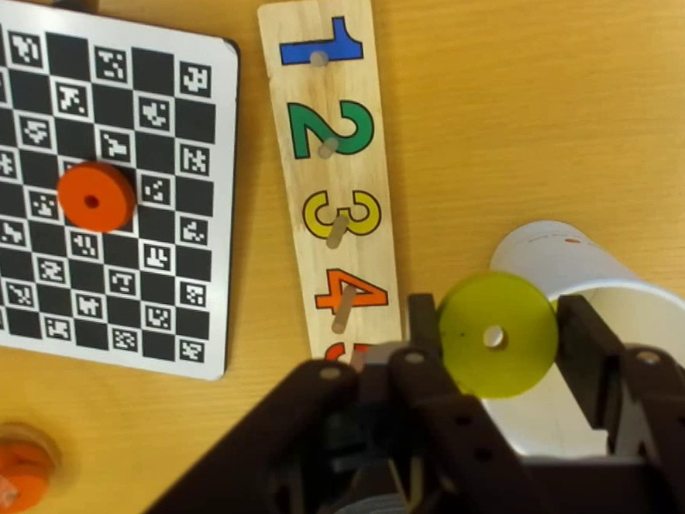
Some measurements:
How far does the white cup seen at column 555, row 258 lie from the point of view of this shot?
[a] 232 millimetres
[b] 117 millimetres
[c] 165 millimetres
[d] 326 millimetres
a
Tell me how much more distant the checkerboard seen at column 13, row 282 is than the yellow circle seen at column 498, row 374.
[a] 121 millimetres
[b] 176 millimetres
b
Depth estimate for the wooden number board seen at column 331, row 181, please.
[a] 296 millimetres
[b] 513 millimetres
[c] 891 millimetres
a
Tell me how far into the scene the surface at column 98, row 164 sits, measured from the camera.
[a] 1209 millimetres
[b] 149 millimetres
[c] 300 millimetres
[d] 602 millimetres
c
Is the separation between the surface at column 151, row 490 and the camera under 200 millimetres?
[a] No
[b] Yes
a
Next, the distance between the checkerboard seen at column 13, row 282 and the white cup seen at column 555, row 258.
[a] 637 millimetres
[b] 300 millimetres
[c] 437 millimetres
b
What distance is there between the wooden number board seen at column 331, row 181 and the yellow circle seen at column 498, row 374?
[a] 34 millimetres
[b] 156 millimetres
[c] 335 millimetres
[d] 73 millimetres
b
in the picture how much farther away the surface at column 658, row 215 is than the surface at column 382, row 459
[a] 170 millimetres
[b] 293 millimetres
a
